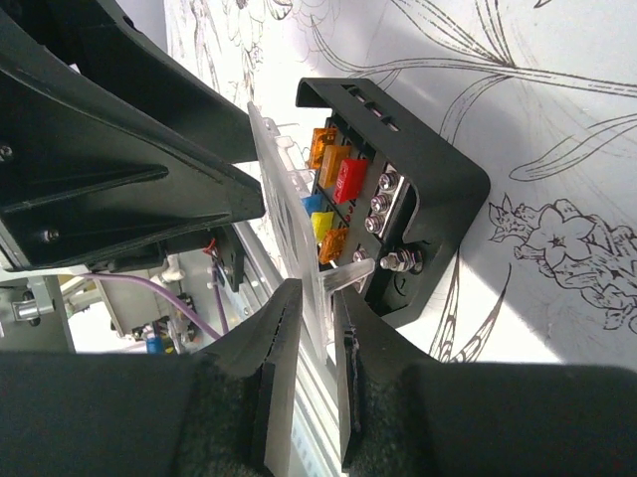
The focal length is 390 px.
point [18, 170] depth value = 123 mm
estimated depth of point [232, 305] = 498 mm
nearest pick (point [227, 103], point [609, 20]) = Point [609, 20]
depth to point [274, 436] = 68 mm
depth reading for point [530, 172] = 119 mm
